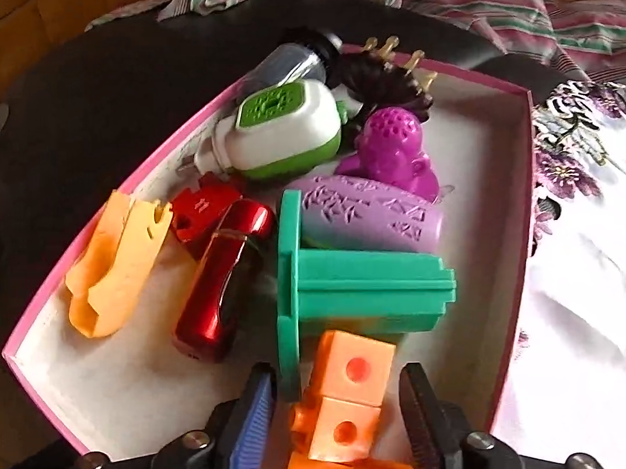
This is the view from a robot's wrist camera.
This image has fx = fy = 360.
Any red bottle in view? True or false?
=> true
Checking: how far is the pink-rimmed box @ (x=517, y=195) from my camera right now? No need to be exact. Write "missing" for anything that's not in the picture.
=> It's about 0.17 m away.
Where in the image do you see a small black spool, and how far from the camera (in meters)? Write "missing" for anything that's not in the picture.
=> missing
